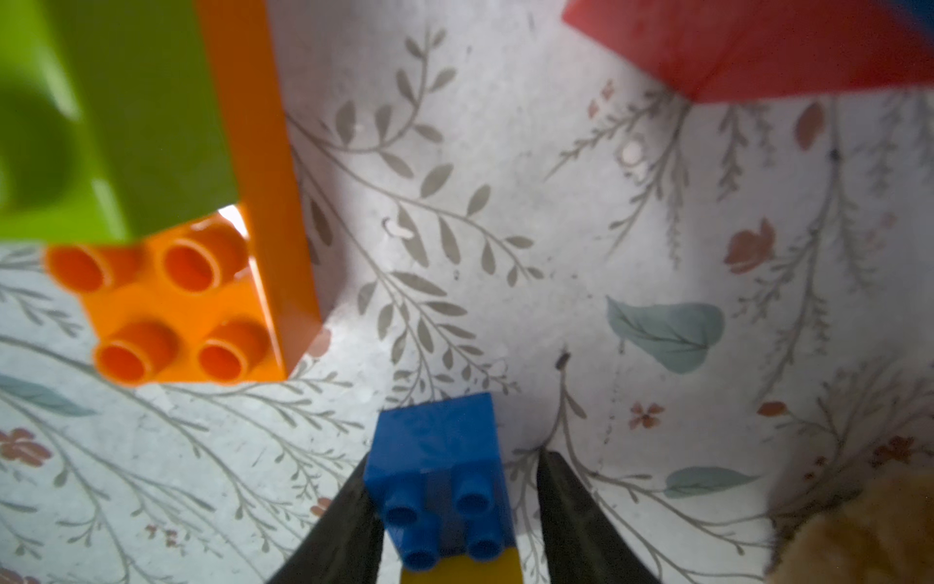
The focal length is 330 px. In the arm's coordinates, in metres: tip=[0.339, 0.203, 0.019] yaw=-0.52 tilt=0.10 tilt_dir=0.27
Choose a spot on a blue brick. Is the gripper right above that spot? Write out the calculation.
Blue brick: at (435, 445)
Where the gripper would land: (464, 457)
Gap right in the picture ~ -0.008 m
Gap up in the picture ~ 0.022 m
Picture right, in the arm's axes = (cos(yaw), sin(yaw)) = (cos(-0.52), sin(-0.52)) = (0.868, -0.497)
Picture up, in the arm's axes = (-sin(yaw), cos(yaw)) = (0.497, 0.868)
Move = gap right * picture right + gap up * picture up = -0.008 * (0.868, -0.497) + 0.022 * (0.497, 0.868) = (0.004, 0.023) m
Goal = tip + move = (0.339, 0.203) + (0.004, 0.023) = (0.343, 0.226) m
Distance to move = sqrt(0.004**2 + 0.023**2) = 0.023 m
Lined up (within 0.02 m)? 0.023 >= 0.02, so no
